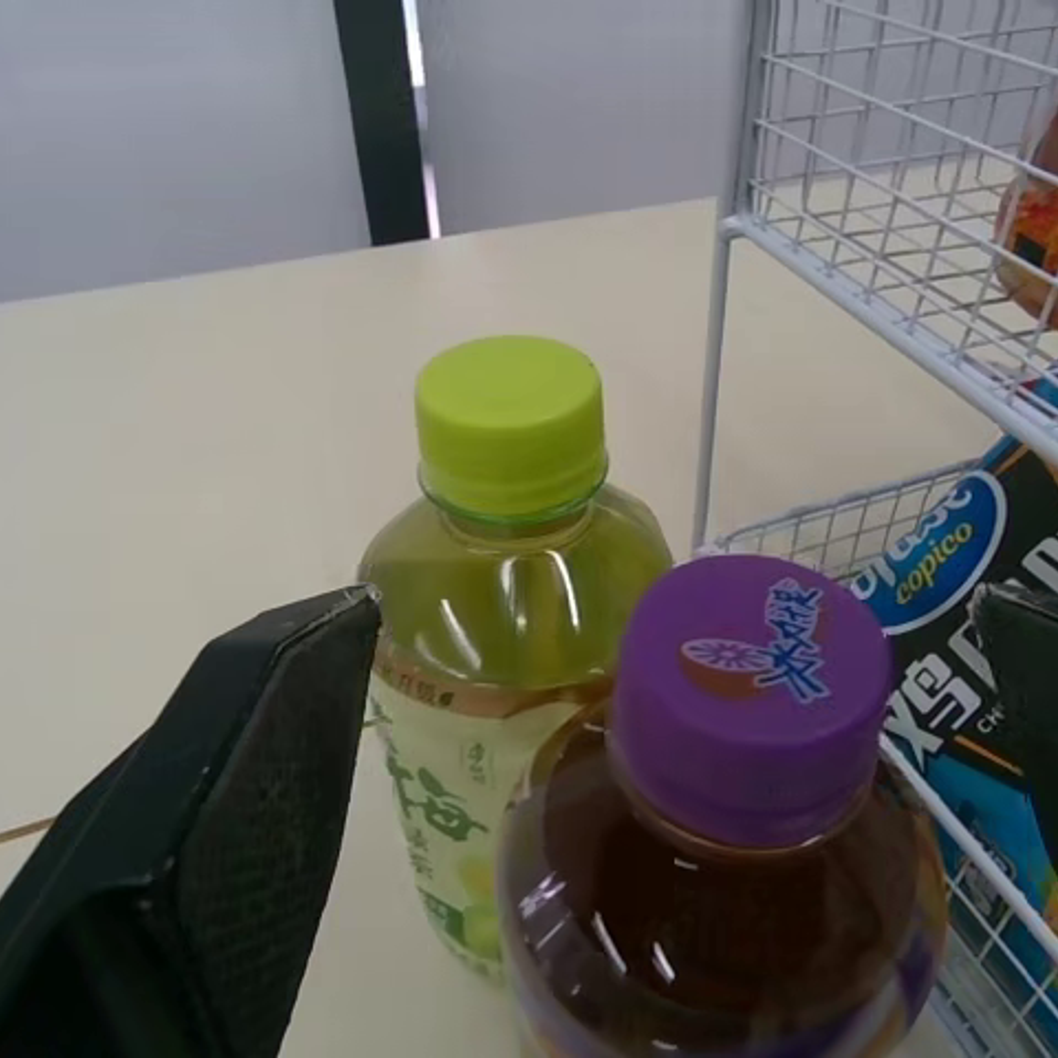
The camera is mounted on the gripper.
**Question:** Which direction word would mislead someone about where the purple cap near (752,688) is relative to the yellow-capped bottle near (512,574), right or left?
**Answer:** left

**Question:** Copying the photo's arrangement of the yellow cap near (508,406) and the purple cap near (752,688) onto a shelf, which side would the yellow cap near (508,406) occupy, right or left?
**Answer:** left

